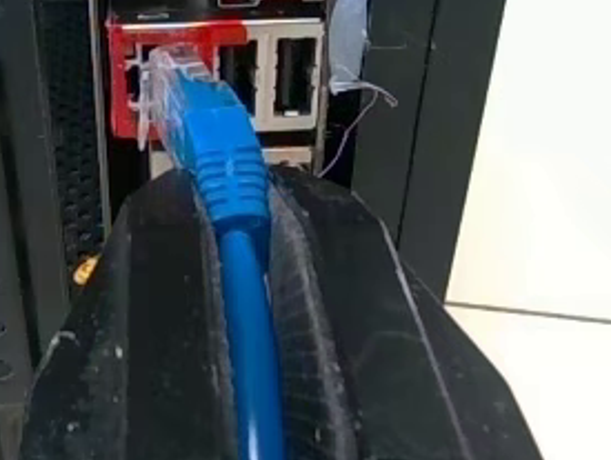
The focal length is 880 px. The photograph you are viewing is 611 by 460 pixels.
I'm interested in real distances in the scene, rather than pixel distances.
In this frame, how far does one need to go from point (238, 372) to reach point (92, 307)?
1.4cm

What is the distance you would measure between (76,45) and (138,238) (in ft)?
0.188

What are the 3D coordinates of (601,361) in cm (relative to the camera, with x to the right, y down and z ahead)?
(8.3, 3.7, 27.9)

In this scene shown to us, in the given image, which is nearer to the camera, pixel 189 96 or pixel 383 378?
pixel 383 378

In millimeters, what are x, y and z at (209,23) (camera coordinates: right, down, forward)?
(-13, -29, 121)

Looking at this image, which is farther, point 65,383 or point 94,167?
point 94,167

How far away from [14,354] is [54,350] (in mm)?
89

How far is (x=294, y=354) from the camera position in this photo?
0.242 feet

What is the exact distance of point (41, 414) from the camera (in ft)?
0.211

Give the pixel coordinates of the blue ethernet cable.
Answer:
(252, 410)

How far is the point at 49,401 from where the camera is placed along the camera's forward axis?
0.212ft

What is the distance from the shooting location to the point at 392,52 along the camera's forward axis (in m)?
0.129

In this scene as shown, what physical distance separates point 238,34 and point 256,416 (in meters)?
0.065

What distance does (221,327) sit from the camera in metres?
0.068

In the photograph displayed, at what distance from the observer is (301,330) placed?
0.073 meters

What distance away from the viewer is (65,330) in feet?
0.231

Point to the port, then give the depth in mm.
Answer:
[134,87], 125 mm

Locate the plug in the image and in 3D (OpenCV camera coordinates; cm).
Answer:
(181, 94), at (-1.6, -1.7, 10.9)

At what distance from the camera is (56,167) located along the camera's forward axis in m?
0.129

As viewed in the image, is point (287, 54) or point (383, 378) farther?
point (287, 54)
